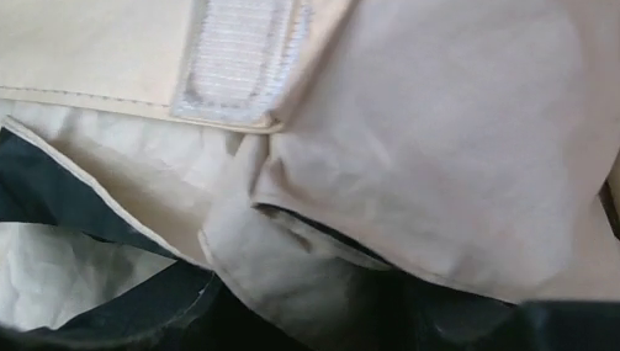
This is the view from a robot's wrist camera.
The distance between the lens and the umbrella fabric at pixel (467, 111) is 8.6 cm.
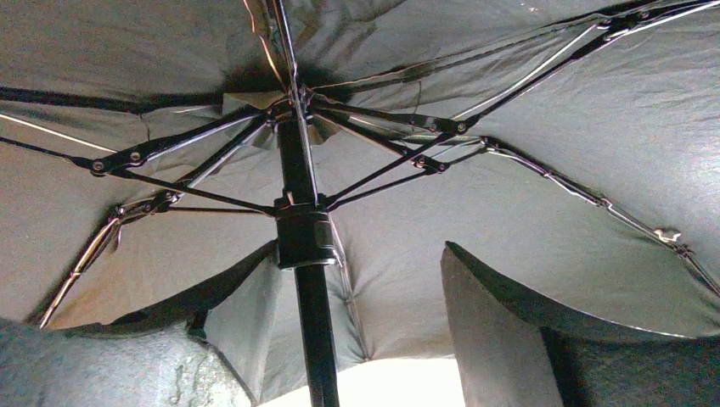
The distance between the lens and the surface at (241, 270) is 11.0 cm.
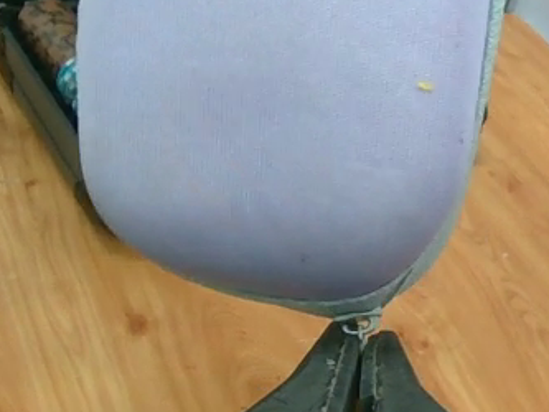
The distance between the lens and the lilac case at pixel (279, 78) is 10.8 cm.
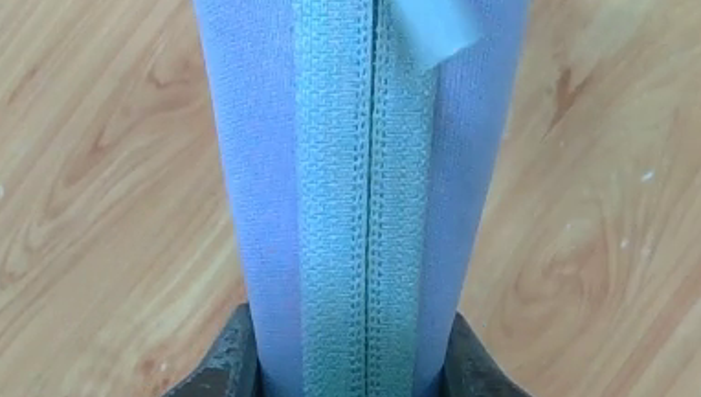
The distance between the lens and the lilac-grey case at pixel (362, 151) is 9.2 cm.
